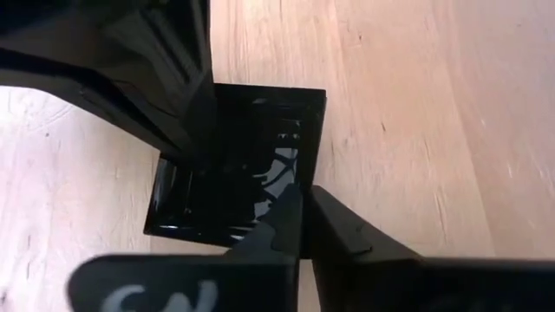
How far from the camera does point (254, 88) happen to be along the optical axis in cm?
12.9

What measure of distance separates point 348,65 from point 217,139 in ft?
0.234

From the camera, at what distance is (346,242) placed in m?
0.065

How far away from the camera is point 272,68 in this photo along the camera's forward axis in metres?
0.137

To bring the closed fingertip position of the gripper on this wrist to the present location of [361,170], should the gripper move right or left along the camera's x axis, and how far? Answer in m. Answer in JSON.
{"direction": "right", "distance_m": 0.027}

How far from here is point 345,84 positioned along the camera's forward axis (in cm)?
13.3

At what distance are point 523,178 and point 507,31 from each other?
0.071m

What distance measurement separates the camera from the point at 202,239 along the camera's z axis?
0.373 feet

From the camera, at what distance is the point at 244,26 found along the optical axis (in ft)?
0.470

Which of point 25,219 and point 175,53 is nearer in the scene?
point 175,53

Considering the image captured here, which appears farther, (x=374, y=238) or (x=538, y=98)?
(x=538, y=98)

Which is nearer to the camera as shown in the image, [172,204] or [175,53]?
[175,53]

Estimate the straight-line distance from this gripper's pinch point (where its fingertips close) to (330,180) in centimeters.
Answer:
2.0

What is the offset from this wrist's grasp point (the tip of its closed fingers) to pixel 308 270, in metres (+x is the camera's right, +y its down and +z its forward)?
(0.003, 0.028, 0.005)

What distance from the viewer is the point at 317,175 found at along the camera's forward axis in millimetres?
123

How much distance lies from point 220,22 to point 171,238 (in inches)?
4.24

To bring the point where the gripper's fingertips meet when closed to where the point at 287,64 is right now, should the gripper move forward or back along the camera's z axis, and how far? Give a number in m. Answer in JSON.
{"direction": "forward", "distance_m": 0.028}

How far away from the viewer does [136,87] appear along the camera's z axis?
74 mm

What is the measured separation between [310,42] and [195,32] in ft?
0.242

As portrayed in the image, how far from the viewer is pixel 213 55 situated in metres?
0.142

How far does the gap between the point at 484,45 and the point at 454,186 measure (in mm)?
71

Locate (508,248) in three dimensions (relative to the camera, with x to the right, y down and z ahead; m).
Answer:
(0.092, 0.036, 0.111)

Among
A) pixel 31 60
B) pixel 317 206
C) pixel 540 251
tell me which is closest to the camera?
pixel 31 60

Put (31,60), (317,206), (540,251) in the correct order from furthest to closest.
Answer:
(540,251)
(317,206)
(31,60)

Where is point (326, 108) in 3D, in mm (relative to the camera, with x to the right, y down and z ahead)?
(23, -22, 130)

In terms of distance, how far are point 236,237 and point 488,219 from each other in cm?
10.3

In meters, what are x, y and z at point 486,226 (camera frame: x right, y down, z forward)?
(0.085, 0.028, 0.113)
